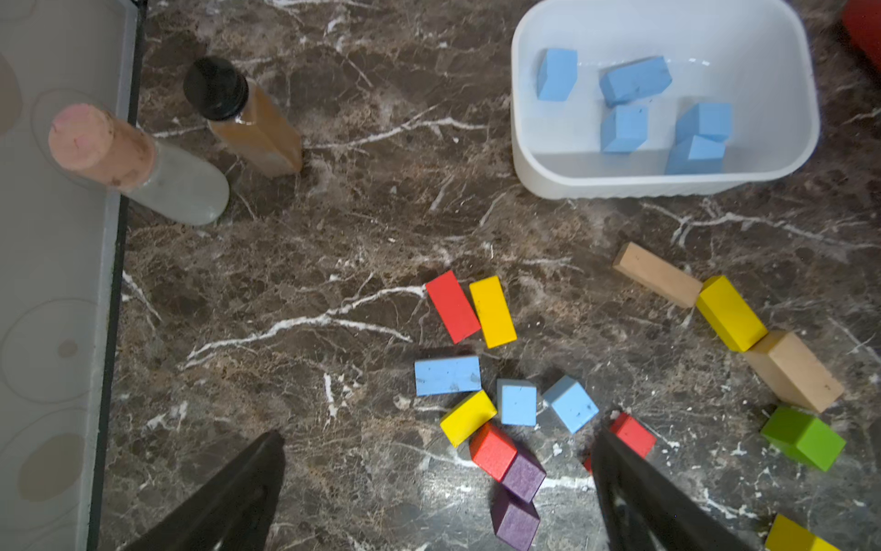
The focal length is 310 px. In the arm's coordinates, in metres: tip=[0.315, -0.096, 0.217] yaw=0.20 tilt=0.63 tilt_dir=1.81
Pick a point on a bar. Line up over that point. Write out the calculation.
Bar: pixel (448, 375)
Where the gripper would land: (444, 369)
Error right in the picture ≈ 0.003 m
Error up in the picture ≈ -0.006 m
Picture right, in the arm's axes = (cos(yaw), sin(yaw)) = (cos(0.20), sin(0.20)) = (0.980, 0.199)
Picture up, in the arm's axes = (-sin(yaw), cos(yaw)) = (-0.199, 0.980)
Move = error right · picture right + error up · picture up = 0.003 · (0.980, 0.199) + (-0.006) · (-0.199, 0.980) = (0.004, -0.005) m
New position = tip + move = (0.315, -0.096) + (0.004, -0.005) = (0.319, -0.101) m
Length of the move = √(0.004² + (-0.005)²) = 0.006 m
Lined up before moving (within 0.02 m)? 0.006 < 0.02, so yes
